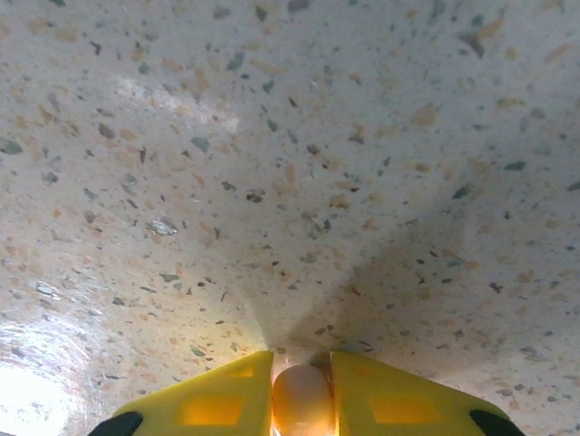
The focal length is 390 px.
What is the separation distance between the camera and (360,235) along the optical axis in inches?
2.68

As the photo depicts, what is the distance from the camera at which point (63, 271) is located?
88mm

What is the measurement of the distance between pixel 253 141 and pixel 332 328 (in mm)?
45

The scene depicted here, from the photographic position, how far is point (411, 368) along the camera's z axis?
87 mm

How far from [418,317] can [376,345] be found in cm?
1.3

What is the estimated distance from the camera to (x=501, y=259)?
6.6 cm

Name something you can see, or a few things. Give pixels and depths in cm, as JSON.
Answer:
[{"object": "pale pink earbud", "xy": [301, 406], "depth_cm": 8.2}]

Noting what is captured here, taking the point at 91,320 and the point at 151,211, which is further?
the point at 91,320

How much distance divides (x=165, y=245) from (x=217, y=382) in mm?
29

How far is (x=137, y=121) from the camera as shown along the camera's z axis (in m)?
0.063

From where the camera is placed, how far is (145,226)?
7.5 centimetres

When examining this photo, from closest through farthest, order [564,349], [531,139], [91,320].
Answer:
[531,139] → [564,349] → [91,320]

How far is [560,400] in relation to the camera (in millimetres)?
84

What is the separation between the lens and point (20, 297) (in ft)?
0.315

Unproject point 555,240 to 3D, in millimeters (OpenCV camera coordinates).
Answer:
(44, 4, 62)

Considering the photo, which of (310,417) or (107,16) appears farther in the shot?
(310,417)

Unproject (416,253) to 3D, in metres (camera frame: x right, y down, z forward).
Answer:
(0.022, 0.006, 0.068)

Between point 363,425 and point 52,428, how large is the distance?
13.6 centimetres
